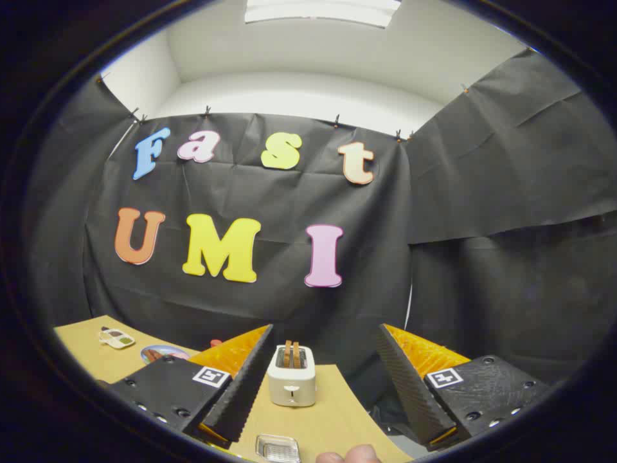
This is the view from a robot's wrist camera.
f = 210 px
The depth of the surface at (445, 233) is 677 mm.
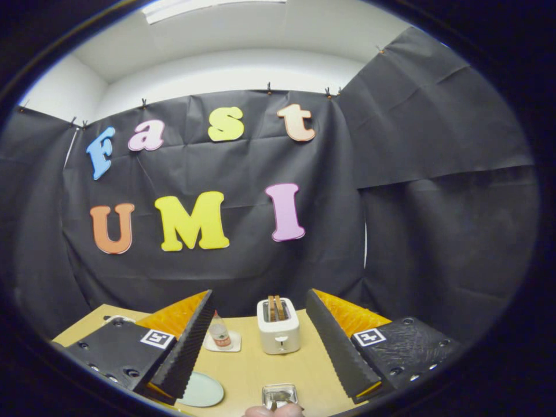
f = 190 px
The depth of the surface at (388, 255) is 742 mm.
